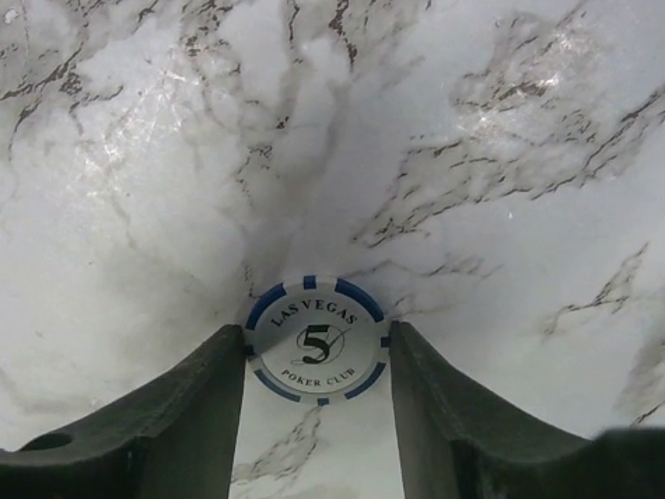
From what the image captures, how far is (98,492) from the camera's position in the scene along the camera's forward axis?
0.194ft

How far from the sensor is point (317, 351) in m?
0.149

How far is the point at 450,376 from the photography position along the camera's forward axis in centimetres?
10.1

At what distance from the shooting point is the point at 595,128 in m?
0.128

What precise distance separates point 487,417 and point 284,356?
7.8cm

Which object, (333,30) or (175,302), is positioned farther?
(175,302)

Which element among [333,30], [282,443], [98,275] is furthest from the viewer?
[282,443]

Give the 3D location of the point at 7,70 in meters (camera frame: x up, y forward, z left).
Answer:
(0.041, 0.127, 0.075)

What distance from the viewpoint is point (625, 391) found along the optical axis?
0.156m

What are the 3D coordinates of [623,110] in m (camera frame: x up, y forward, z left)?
(0.032, 0.127, -0.068)

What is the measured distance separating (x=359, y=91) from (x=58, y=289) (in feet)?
0.314

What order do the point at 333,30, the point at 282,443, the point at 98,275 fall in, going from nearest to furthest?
1. the point at 333,30
2. the point at 98,275
3. the point at 282,443

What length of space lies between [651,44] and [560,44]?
20 millimetres

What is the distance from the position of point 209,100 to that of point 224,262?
41mm

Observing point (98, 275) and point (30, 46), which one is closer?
point (30, 46)

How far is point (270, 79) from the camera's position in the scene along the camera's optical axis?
0.127 metres

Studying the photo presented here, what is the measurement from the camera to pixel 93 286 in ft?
0.486

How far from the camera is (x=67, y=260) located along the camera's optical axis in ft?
0.476

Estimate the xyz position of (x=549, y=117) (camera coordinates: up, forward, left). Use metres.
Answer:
(0.031, 0.128, -0.051)

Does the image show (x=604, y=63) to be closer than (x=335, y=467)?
Yes

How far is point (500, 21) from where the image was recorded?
12.0 centimetres

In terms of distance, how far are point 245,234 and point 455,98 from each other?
2.40 inches

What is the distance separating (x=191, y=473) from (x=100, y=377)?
78mm
